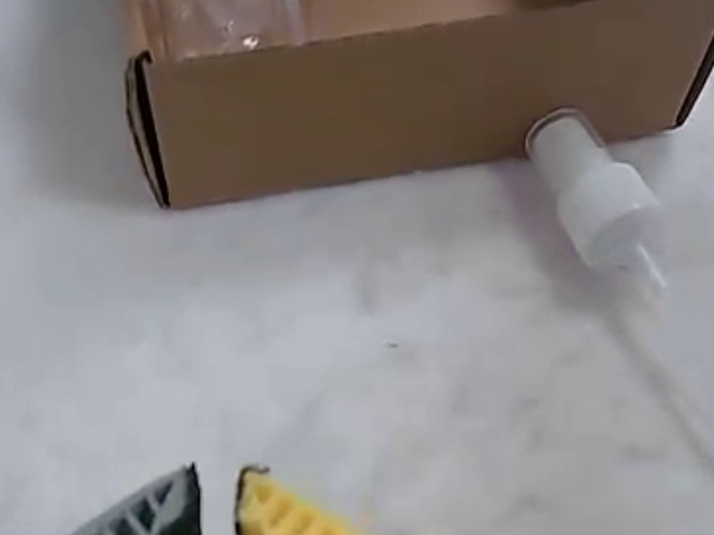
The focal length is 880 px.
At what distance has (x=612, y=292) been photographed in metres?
0.234

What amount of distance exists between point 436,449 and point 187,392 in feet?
0.201

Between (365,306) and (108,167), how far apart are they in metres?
0.092

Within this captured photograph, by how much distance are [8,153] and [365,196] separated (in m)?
0.110

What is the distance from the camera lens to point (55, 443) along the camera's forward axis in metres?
0.204

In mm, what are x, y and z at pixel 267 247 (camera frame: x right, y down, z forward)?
(-24, -5, 241)

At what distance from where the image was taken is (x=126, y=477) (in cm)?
19.9

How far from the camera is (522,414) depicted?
0.698ft

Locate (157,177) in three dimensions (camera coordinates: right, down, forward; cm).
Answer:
(-5.5, -2.5, 24.3)

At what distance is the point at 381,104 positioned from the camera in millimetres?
239

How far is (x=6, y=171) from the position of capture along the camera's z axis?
0.260 meters

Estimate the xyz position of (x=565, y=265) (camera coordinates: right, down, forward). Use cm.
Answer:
(5.4, 0.0, 24.0)

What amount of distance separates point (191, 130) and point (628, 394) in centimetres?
12.6

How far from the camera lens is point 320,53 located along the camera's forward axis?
222 mm

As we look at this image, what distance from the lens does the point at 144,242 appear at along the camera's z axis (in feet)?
0.797

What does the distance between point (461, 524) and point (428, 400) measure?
31mm

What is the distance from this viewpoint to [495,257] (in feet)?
0.792

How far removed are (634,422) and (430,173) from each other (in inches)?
3.56

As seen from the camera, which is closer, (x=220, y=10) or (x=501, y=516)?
(x=501, y=516)
